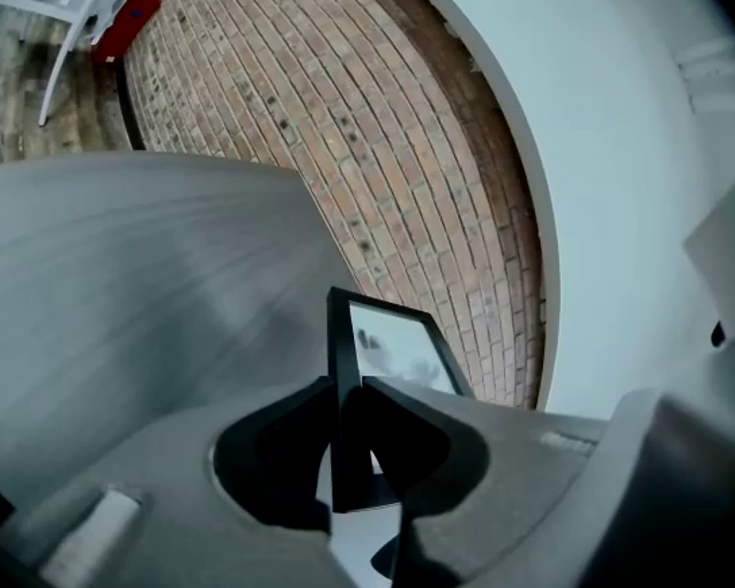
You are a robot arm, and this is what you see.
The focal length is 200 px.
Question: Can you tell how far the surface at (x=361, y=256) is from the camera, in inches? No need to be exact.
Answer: 28 in

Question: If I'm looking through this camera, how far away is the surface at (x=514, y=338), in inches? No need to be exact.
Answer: 33 in

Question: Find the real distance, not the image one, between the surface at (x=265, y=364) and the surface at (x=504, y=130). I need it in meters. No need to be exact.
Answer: 0.89 m

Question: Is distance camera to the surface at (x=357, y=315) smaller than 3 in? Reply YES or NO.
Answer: NO

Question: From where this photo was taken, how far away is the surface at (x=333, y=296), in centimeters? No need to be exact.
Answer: 17 cm

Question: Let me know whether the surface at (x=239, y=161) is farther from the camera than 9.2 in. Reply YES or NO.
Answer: YES

